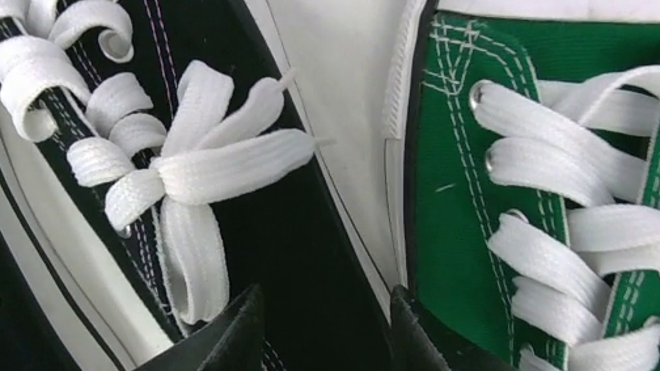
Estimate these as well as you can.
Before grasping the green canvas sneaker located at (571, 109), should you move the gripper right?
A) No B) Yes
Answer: B)
